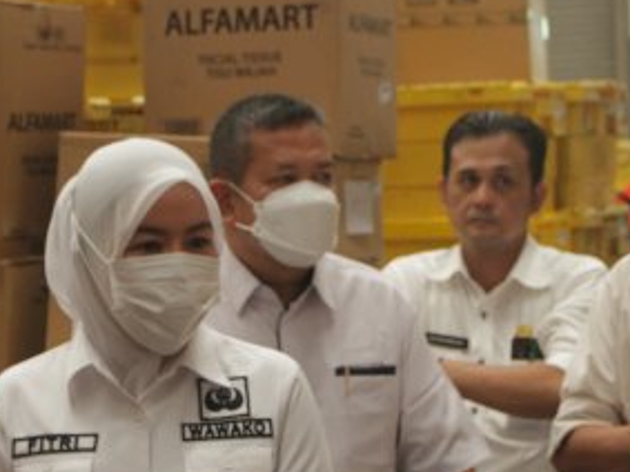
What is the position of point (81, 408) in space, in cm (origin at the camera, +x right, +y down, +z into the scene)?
(-30, 22, 251)

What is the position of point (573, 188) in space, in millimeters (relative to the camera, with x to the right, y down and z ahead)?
(798, -148, 5977)

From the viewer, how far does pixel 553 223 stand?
5.68 meters

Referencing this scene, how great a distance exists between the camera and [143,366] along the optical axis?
2.56 meters

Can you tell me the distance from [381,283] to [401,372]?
156mm

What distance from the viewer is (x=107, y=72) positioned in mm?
4615

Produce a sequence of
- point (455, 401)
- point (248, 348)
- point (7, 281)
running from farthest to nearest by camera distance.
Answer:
point (7, 281) → point (455, 401) → point (248, 348)

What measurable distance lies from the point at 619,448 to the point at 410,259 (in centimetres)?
157

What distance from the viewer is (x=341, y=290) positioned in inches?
127

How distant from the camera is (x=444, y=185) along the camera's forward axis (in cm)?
446

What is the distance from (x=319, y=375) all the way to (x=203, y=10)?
1.19 meters

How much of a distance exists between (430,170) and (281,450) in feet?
10.4

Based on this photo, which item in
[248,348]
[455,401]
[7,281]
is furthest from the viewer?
[7,281]

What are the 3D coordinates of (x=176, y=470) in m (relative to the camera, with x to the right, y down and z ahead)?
(-0.18, 0.30, 2.46)

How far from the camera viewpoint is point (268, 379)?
101 inches

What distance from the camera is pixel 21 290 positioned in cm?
403

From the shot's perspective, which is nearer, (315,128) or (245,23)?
(315,128)

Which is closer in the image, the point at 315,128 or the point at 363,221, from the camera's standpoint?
the point at 315,128

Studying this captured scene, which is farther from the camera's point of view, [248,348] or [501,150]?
[501,150]

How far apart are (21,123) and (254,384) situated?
1615 mm

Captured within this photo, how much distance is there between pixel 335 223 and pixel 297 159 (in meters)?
0.13

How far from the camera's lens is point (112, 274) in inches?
100

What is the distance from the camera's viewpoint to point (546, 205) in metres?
5.88
